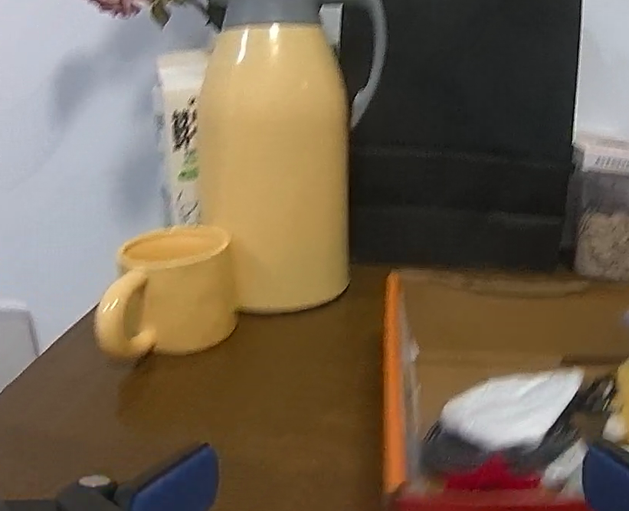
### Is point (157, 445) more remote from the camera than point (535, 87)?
no

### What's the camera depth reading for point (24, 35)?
760 millimetres or so.

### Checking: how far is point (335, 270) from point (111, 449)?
I get 271 millimetres.

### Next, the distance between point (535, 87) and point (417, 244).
I get 211 millimetres.

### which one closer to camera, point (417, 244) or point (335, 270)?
Point (335, 270) is in front.

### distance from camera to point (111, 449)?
I'd say 332 millimetres.

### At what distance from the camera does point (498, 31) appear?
Point (498, 31) sits about 535 millimetres away.

